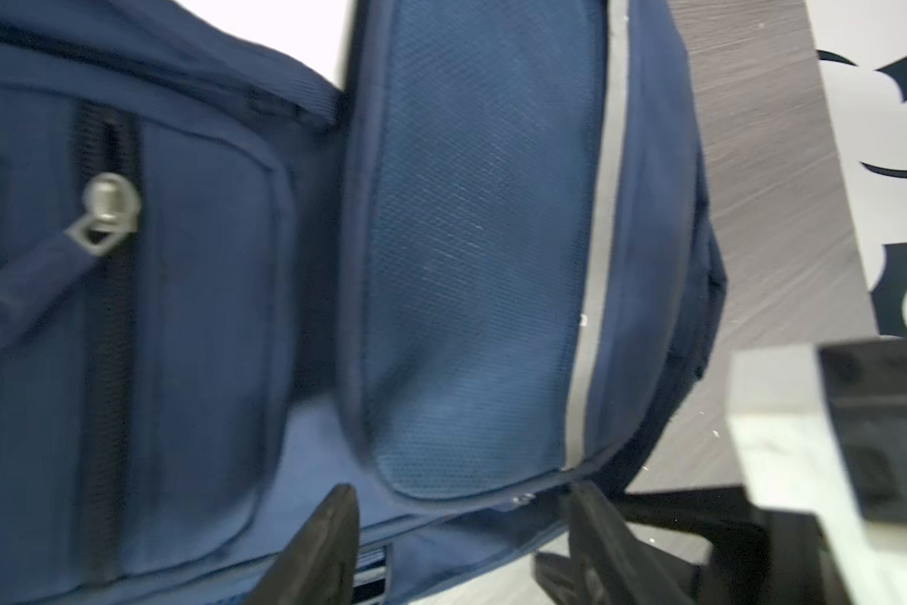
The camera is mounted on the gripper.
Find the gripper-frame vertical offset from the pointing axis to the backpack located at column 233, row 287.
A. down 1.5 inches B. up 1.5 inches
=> B
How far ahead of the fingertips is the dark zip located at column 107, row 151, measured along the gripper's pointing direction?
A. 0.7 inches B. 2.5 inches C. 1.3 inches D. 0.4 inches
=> C
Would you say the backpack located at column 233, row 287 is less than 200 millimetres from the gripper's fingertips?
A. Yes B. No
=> A
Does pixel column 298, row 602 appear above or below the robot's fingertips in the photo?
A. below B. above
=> A
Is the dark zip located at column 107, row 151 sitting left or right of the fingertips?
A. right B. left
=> B
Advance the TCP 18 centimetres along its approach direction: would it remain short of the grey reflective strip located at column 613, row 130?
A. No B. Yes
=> A
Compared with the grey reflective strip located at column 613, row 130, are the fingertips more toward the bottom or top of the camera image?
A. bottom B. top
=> A
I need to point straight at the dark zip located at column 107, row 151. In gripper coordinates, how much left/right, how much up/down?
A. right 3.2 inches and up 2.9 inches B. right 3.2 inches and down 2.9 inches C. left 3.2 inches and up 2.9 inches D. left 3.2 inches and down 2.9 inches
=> C
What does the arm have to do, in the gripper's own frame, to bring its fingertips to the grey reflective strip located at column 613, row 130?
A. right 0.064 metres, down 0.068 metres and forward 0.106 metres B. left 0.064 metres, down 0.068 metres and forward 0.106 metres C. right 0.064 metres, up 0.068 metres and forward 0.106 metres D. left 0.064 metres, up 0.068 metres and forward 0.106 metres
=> C
